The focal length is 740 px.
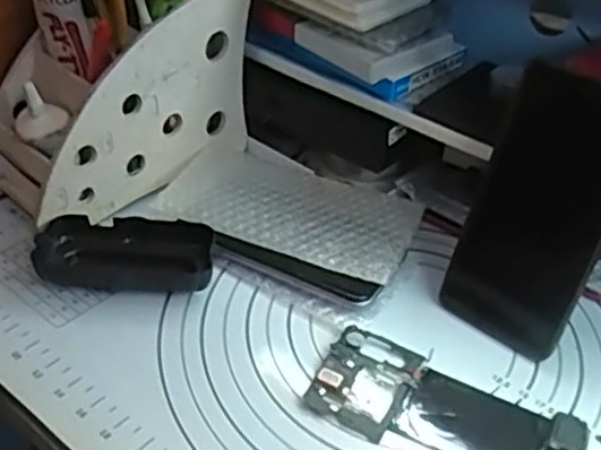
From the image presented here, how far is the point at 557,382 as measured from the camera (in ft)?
1.38

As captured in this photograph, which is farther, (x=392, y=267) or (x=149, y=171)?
(x=149, y=171)

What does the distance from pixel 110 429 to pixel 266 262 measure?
0.476 ft

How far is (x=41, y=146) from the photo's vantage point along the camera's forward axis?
18.64 inches

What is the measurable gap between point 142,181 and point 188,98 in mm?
67

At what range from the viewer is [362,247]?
0.47 metres

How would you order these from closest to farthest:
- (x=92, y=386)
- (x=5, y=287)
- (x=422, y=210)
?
(x=92, y=386) < (x=5, y=287) < (x=422, y=210)

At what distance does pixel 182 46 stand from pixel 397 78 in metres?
0.14

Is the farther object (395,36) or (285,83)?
(285,83)

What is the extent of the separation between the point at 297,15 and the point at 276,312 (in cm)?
20.3

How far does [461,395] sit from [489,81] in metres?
0.21

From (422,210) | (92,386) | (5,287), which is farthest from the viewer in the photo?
(422,210)

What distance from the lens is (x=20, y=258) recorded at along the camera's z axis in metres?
0.48

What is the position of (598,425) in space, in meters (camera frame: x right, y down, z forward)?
(0.162, 0.109, 0.400)

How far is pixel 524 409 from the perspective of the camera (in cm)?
40.9

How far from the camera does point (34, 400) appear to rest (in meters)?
0.40

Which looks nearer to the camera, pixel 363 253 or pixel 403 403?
pixel 403 403

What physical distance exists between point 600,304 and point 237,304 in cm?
23.2

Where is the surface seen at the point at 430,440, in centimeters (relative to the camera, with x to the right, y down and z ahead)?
(6.9, 11.4, 38.9)

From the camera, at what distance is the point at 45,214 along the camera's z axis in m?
0.47

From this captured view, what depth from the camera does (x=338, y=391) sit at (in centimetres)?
40.7

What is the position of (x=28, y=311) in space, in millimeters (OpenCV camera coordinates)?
(-166, 53, 450)

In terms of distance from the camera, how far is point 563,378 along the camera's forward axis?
0.42m
